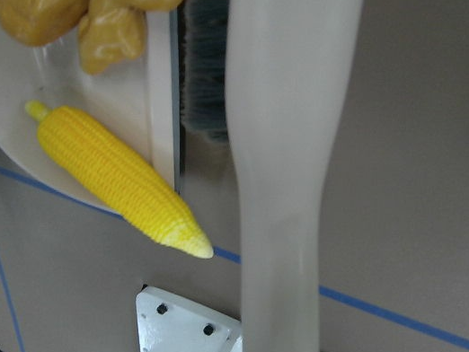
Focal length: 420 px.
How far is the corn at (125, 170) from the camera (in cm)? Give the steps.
Actual size ≈ 4.7 cm
Opposite edges: (103, 200), (138, 155)
Apparent size = sqrt((138 - 103)^2 + (200 - 155)^2) = 57 px
Distance from the camera = focal length * actual size / apparent size = 420 * 4.7 / 57 = 34.6 cm
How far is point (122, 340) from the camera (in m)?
0.560
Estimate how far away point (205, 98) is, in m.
0.118
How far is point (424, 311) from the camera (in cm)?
33.9
